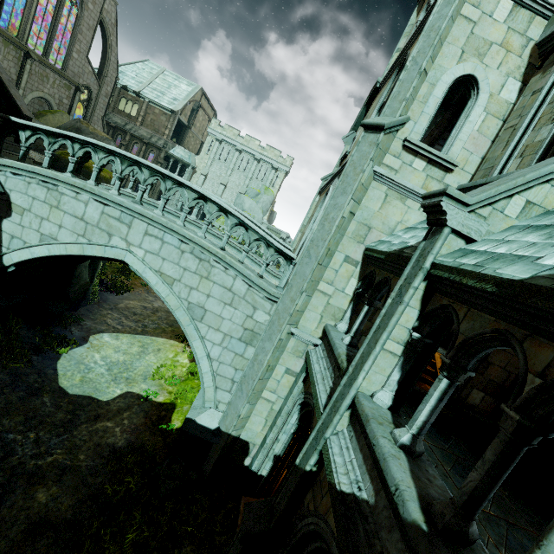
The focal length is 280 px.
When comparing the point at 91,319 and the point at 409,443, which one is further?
the point at 91,319

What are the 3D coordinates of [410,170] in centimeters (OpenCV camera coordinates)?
(342, -271, 709)

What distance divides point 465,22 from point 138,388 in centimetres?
1492

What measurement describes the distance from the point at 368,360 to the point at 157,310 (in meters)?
15.9

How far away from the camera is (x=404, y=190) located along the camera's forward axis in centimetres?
711

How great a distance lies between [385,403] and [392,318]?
4.41 feet

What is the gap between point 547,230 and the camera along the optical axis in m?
3.29

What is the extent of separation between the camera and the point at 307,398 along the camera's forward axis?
282 inches

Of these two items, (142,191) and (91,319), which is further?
(91,319)

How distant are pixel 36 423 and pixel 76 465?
1.84 metres

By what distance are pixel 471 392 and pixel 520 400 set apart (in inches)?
282

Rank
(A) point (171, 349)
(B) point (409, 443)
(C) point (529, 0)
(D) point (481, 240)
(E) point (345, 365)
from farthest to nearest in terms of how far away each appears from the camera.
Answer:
1. (A) point (171, 349)
2. (C) point (529, 0)
3. (E) point (345, 365)
4. (D) point (481, 240)
5. (B) point (409, 443)

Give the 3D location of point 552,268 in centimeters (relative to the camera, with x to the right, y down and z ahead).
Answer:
(246, -7, 247)

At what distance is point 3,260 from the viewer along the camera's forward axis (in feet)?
26.2

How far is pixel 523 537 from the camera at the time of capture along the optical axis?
4500mm

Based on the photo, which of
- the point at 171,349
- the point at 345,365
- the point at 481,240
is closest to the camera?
the point at 481,240

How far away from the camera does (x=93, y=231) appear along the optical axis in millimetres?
7816

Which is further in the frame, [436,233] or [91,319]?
[91,319]

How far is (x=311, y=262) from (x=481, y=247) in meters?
3.97

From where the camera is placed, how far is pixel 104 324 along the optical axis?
13.7 metres

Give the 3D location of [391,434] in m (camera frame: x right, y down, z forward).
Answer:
(1.50, 2.05, 3.62)

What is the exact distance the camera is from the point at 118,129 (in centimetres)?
3981

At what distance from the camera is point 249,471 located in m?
8.32
